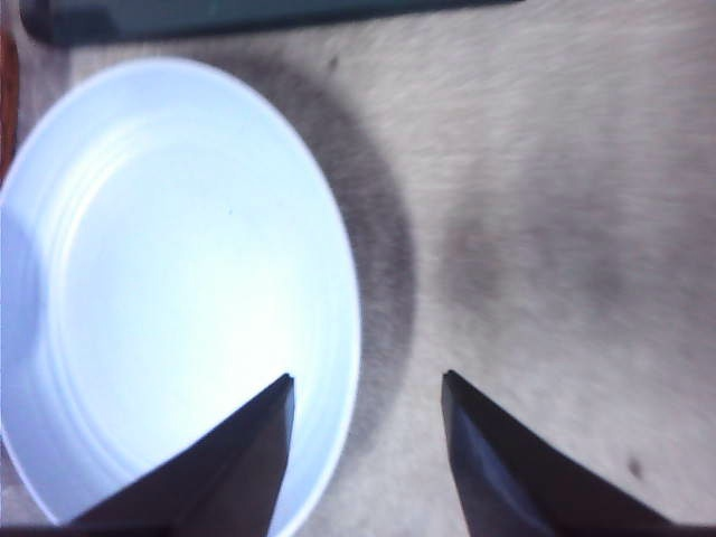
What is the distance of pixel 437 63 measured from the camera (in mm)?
170

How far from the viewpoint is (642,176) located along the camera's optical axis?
0.144 meters

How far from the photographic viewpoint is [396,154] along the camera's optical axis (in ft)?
0.576

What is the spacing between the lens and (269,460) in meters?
0.097

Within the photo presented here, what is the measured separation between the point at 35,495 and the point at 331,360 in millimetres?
141

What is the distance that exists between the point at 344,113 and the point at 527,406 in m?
0.118

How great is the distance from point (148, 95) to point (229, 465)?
17.8 centimetres

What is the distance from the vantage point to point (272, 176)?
0.647 feet

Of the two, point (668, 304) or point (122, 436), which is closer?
point (668, 304)

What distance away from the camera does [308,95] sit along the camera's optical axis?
191 millimetres

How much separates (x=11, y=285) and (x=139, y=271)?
64 millimetres

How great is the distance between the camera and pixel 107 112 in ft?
0.711

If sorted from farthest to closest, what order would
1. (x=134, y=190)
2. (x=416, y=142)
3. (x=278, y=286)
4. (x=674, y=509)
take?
(x=134, y=190) → (x=278, y=286) → (x=416, y=142) → (x=674, y=509)

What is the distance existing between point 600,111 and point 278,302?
12.8cm

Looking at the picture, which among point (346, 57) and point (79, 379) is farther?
point (79, 379)

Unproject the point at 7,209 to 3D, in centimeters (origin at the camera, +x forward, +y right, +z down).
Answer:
(22.7, -16.1, -2.6)

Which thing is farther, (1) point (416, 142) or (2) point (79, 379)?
(2) point (79, 379)

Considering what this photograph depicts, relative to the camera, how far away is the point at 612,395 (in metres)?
0.147

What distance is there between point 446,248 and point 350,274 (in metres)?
0.035

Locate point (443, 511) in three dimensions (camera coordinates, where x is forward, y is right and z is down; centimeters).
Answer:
(16.8, 2.5, 8.1)

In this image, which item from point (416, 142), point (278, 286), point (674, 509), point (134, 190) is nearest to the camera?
point (674, 509)

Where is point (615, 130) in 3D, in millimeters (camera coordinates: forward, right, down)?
(147, 72, -40)

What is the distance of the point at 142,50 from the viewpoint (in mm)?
227
